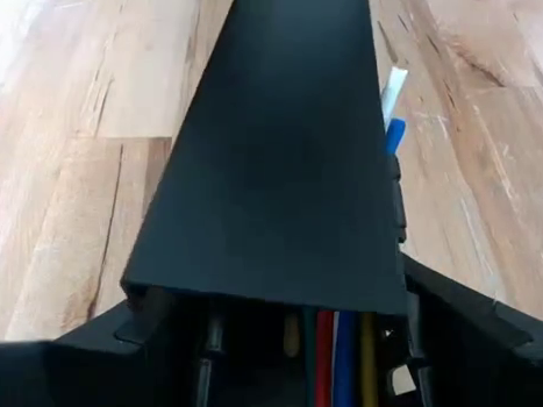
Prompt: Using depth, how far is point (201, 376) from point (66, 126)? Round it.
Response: 5 in.

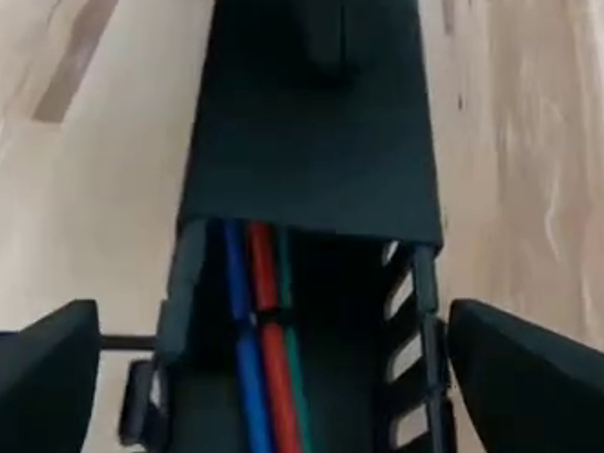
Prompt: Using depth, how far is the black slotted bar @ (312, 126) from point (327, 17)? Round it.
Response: 1 in.

